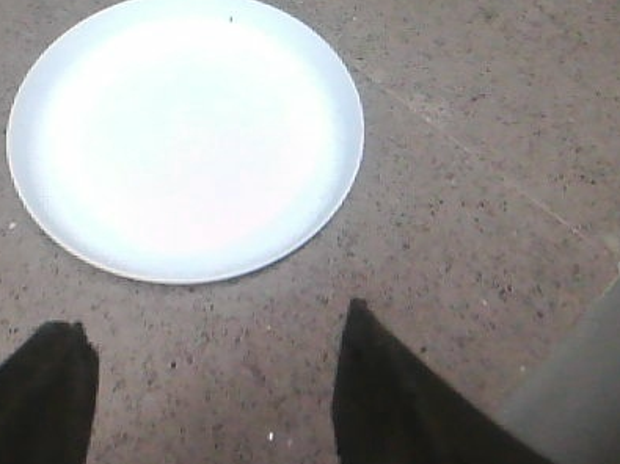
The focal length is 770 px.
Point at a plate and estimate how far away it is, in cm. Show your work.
Pixel: (186, 132)
Edge pixels: (7, 137), (363, 137)
Apparent size = 363 − 7 = 356 px
Actual size ≈ 18.2 cm
Depth = focal length × actual size / apparent size = 770 × 18.2 / 356 = 39.4 cm
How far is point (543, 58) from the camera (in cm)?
43.6
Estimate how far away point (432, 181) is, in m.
0.398
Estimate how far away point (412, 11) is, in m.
0.457
